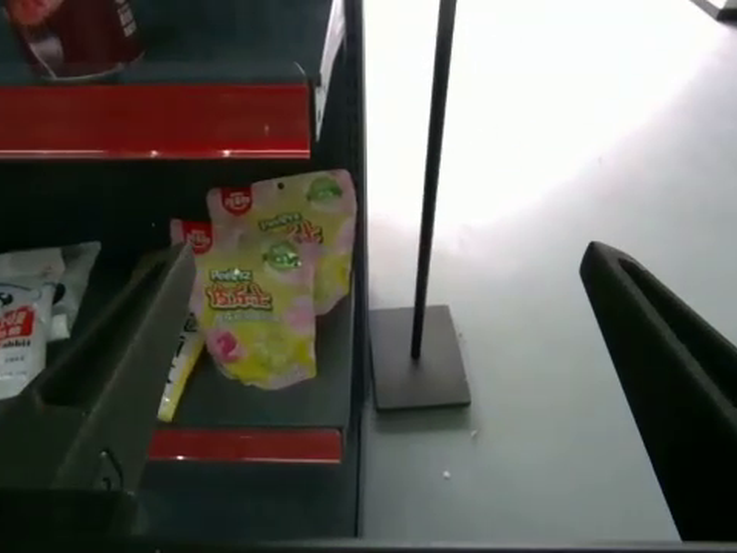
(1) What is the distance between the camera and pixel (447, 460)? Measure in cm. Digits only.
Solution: 112
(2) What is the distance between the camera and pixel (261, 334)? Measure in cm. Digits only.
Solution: 57
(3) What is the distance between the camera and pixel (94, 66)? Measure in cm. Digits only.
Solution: 28
